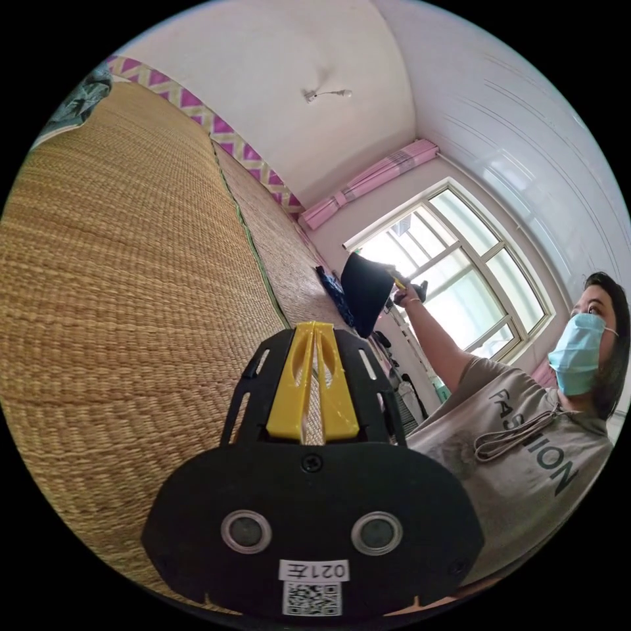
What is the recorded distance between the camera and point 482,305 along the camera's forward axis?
1.449 meters

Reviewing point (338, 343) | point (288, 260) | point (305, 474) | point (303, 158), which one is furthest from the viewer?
point (303, 158)

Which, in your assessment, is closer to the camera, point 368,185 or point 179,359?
point 179,359

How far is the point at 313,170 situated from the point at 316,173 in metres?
0.058

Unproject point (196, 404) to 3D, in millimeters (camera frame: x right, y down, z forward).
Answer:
(-85, 59, 106)

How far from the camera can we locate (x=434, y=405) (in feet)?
4.504

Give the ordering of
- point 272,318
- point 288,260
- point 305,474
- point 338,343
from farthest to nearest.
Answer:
point 288,260
point 272,318
point 338,343
point 305,474

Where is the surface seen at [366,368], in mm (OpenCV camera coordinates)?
(23, 23, 86)

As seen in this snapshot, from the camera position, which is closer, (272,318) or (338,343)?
(338,343)

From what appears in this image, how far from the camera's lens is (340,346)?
0.328ft

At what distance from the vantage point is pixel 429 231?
1.708 metres

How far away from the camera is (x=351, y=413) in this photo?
6.7 centimetres

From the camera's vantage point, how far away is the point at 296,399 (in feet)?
0.238

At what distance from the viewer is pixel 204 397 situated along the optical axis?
4.54 inches

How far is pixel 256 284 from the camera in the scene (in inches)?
11.57

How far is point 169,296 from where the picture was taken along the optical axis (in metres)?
0.133

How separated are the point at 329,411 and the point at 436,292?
1.998 meters

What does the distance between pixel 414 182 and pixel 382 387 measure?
2.476m

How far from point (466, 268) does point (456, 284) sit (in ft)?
0.731

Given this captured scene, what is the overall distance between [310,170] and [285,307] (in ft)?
6.460

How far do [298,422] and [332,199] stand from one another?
220.5 centimetres

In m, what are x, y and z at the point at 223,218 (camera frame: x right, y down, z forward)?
(-0.187, -0.201, 0.309)

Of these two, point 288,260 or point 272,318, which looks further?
point 288,260
